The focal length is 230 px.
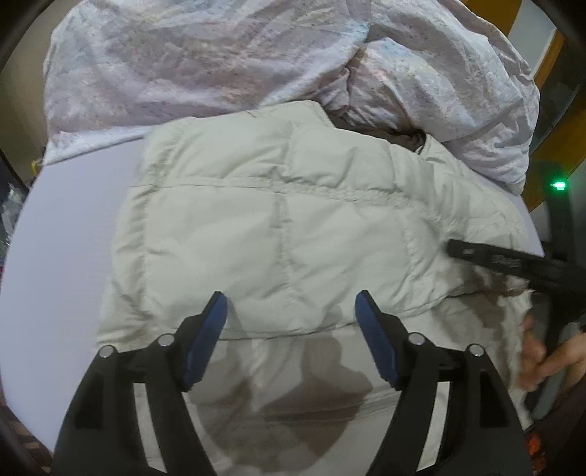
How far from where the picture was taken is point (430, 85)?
0.788 feet

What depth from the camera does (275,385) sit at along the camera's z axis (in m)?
0.119

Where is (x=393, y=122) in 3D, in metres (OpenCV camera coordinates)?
(0.160, -0.182, 0.294)

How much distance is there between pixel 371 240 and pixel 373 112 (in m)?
0.241

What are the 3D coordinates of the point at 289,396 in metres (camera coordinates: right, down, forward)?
(-0.001, 0.098, 0.115)

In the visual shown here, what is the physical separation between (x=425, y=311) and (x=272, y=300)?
130mm

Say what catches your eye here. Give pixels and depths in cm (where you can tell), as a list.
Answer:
- pale lilac bed sheet (73, 238)
- crumpled pink-and-lilac patterned duvet (182, 62): 19.5 cm

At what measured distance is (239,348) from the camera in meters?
0.131

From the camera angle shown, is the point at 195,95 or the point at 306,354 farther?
the point at 195,95

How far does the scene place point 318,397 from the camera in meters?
0.115

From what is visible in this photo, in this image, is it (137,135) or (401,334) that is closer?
(401,334)

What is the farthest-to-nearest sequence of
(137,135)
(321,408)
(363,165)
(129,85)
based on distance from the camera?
1. (137,135)
2. (129,85)
3. (363,165)
4. (321,408)

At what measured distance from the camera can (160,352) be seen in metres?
0.064

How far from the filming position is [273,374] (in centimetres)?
12.3

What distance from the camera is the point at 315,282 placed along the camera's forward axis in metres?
0.141

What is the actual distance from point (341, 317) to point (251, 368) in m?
0.068

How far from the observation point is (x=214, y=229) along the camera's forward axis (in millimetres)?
136

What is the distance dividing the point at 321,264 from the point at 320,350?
0.058 m
